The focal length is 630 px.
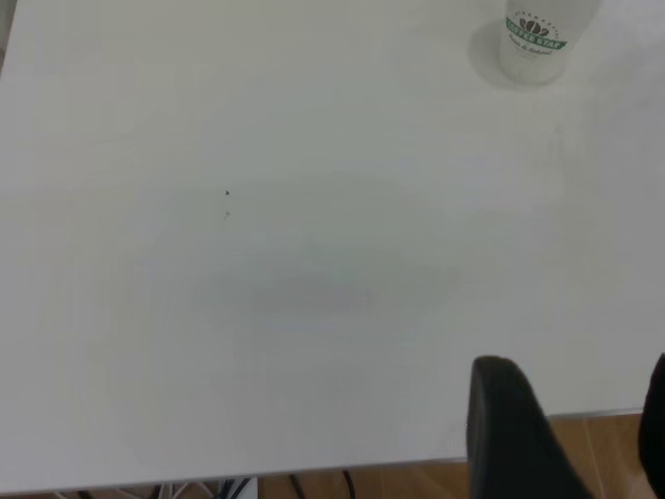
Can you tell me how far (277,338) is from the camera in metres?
0.499

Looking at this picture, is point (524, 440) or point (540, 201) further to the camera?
point (540, 201)

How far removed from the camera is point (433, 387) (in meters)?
0.481

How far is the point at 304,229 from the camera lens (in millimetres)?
539

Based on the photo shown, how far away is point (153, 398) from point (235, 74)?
0.311 m

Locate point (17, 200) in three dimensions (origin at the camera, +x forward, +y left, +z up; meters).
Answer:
(0.557, 0.279, 0.049)

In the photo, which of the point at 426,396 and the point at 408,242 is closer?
the point at 426,396

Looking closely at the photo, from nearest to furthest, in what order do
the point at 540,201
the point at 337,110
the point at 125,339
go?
the point at 125,339 → the point at 540,201 → the point at 337,110

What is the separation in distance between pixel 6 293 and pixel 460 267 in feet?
1.211

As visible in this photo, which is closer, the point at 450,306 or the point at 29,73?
the point at 450,306

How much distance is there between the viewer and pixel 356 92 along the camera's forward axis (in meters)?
0.597

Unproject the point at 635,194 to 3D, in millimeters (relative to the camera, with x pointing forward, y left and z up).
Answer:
(544, -250, 53)

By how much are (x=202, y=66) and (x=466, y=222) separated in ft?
0.965

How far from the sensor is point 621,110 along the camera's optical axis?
0.580 m

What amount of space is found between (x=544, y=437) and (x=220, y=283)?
0.445 meters

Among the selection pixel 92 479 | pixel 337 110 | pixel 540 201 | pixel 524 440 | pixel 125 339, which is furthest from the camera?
pixel 337 110

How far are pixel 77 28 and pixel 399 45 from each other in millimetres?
319

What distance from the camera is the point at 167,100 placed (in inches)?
23.54

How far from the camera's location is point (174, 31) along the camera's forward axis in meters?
0.632

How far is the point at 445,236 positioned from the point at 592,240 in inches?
4.72

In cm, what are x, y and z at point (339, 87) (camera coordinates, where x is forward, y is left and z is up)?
(60.0, 0.0, 15.9)

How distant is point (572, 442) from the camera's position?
1396mm

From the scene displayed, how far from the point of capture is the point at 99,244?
53.7cm
